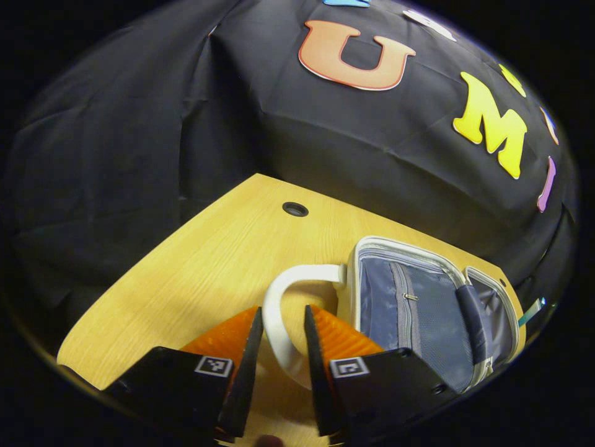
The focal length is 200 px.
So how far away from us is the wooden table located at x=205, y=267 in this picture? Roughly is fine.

0.17 m

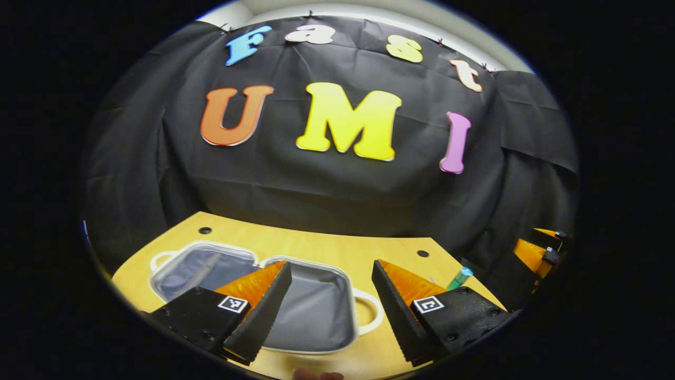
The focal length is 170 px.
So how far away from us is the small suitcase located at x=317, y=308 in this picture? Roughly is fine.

0.27 m

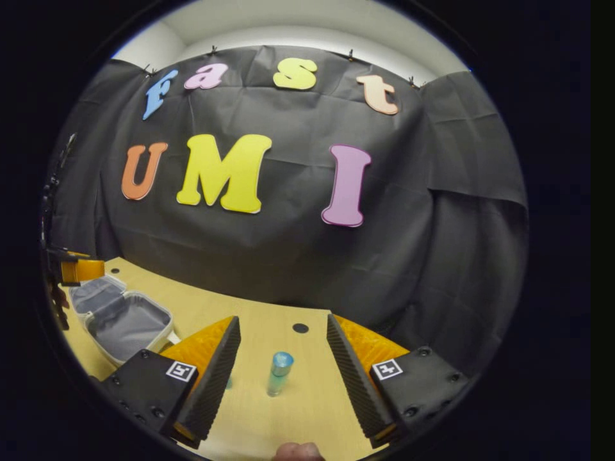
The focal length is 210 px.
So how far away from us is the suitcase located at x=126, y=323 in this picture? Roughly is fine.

0.32 m

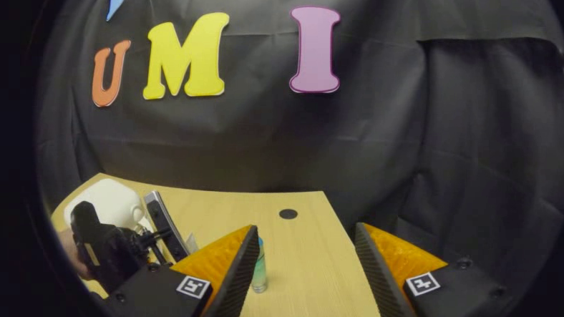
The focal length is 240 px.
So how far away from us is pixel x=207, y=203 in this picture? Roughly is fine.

0.69 m

